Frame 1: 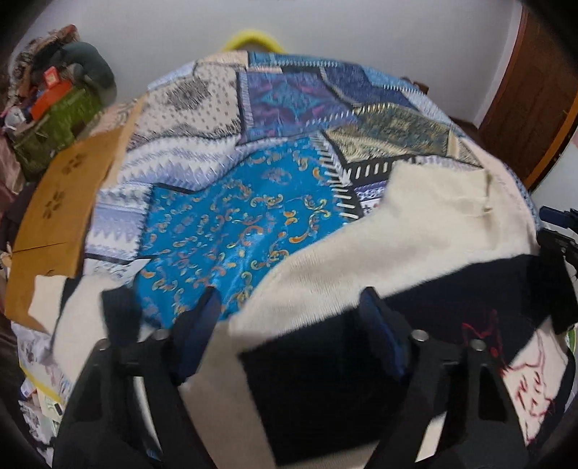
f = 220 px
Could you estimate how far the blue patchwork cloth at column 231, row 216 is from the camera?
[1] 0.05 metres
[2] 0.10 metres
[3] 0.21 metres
[3]
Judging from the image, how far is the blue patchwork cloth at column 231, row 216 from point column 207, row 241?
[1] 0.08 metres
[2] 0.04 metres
[2]
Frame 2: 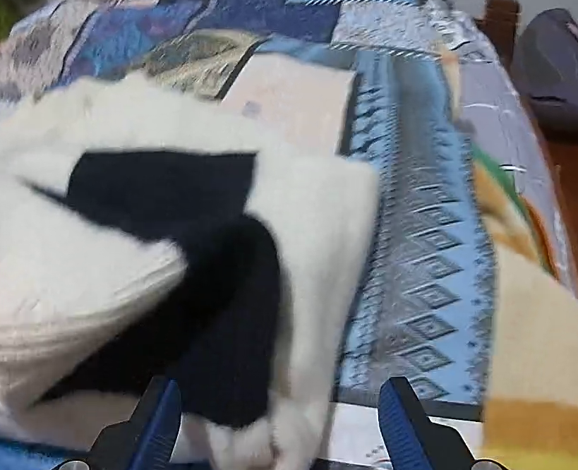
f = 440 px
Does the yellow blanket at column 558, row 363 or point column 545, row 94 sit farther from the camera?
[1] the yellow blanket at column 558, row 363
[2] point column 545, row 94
[2]
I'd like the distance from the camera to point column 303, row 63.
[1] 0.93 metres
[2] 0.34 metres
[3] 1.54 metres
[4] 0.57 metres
[2]
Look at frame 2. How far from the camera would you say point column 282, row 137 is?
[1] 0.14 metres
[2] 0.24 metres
[2]
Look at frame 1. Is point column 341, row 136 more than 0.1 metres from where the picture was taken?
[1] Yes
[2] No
[1]
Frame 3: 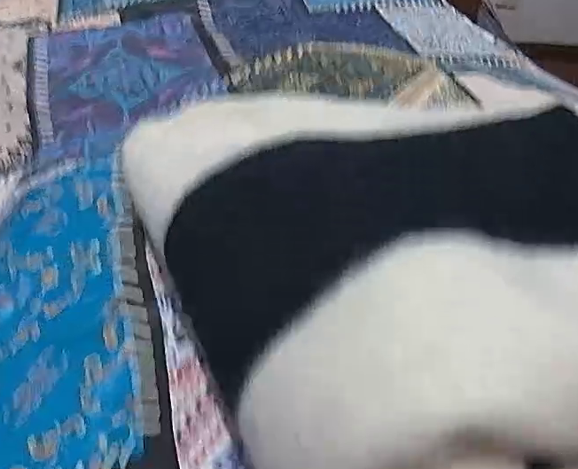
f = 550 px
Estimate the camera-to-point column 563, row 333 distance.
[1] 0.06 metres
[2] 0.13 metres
[2]
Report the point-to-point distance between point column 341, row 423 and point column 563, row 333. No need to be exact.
0.06 metres
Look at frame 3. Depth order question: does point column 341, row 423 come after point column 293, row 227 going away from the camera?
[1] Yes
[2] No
[2]
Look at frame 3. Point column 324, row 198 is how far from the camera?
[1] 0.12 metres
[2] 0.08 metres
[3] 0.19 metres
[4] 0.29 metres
[3]
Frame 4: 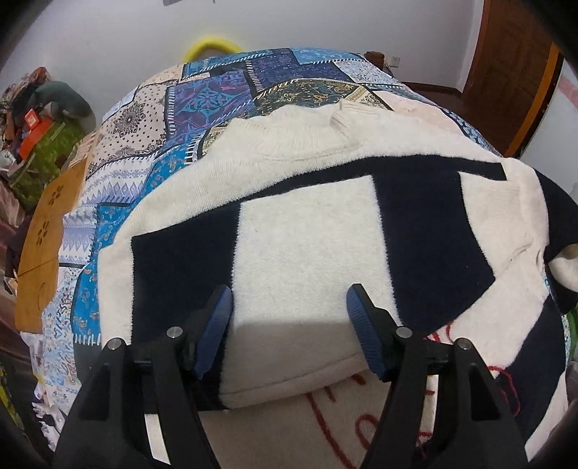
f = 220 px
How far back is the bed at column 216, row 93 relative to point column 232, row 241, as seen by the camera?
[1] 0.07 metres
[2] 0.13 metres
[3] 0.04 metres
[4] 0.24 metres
[4]
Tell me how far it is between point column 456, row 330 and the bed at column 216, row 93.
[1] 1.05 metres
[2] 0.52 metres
[2]
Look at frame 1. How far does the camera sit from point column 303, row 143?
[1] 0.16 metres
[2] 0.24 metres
[2]
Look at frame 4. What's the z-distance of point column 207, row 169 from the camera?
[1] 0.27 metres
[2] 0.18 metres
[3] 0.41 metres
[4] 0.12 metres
[2]
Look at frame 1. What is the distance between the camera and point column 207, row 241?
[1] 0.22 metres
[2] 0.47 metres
[1]
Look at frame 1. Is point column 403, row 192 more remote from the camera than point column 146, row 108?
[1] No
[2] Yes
[1]
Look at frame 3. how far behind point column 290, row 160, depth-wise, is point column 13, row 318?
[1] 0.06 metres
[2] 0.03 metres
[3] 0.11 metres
[1]
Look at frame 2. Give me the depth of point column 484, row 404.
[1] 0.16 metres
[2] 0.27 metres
[1]
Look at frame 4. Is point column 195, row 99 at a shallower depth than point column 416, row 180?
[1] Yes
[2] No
[2]
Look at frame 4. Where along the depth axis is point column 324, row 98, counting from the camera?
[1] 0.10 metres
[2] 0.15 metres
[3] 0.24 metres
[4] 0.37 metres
[3]
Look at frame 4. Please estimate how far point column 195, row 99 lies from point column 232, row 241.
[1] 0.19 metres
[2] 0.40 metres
[2]
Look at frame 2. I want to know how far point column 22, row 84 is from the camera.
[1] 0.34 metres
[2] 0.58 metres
[2]
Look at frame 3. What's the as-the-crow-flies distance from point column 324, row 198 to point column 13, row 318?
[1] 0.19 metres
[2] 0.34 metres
[1]
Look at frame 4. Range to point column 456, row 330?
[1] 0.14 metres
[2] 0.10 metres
[2]
